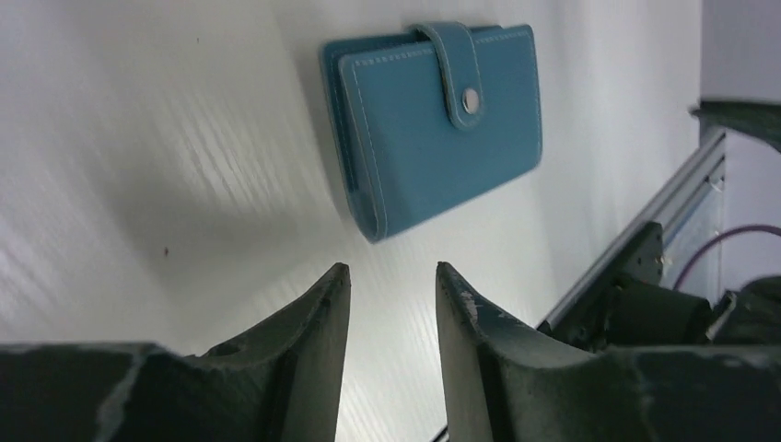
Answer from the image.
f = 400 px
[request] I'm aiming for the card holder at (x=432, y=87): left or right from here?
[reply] That's right.
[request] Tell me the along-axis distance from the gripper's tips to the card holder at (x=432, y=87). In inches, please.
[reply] 2.3 inches or so.
